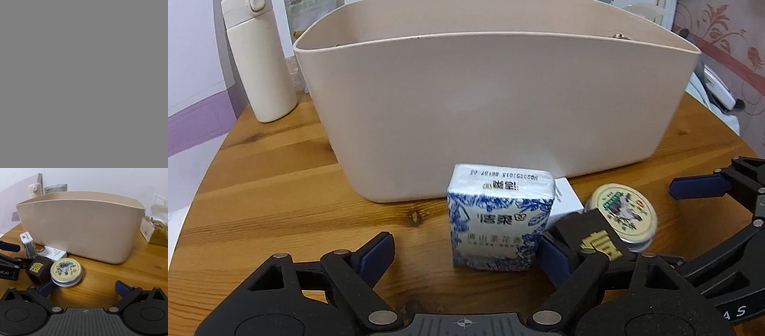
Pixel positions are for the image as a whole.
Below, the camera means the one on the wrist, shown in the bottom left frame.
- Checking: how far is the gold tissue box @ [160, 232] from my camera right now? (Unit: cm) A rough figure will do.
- Approx. 22 centimetres.
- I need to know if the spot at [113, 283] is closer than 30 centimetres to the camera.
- Yes.
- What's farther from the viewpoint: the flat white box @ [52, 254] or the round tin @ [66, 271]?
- The flat white box.
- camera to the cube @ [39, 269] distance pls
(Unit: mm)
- Approx. 139 millimetres.
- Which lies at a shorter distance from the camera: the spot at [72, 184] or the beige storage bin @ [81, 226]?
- The beige storage bin @ [81, 226].
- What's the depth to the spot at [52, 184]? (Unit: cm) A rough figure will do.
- Approx. 56 centimetres.
